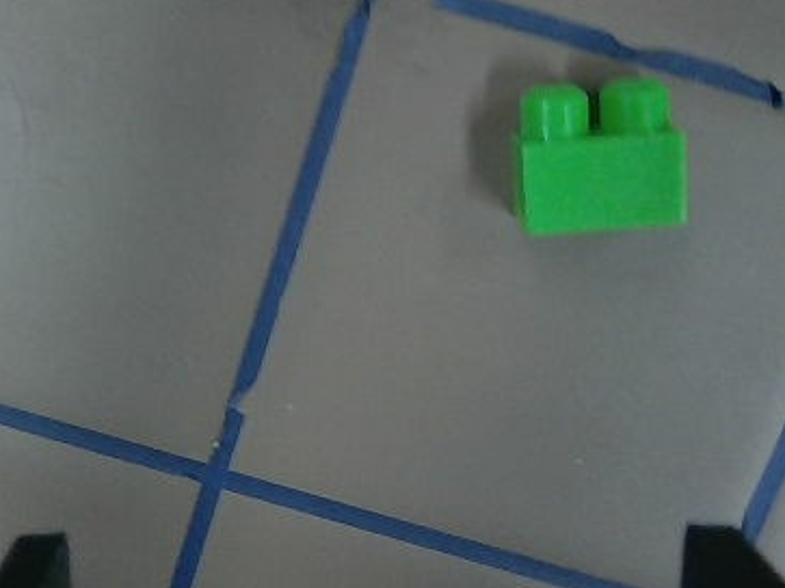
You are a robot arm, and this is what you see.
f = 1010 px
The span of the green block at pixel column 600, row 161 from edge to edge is 7 centimeters.
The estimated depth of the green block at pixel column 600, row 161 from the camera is 40 centimeters.
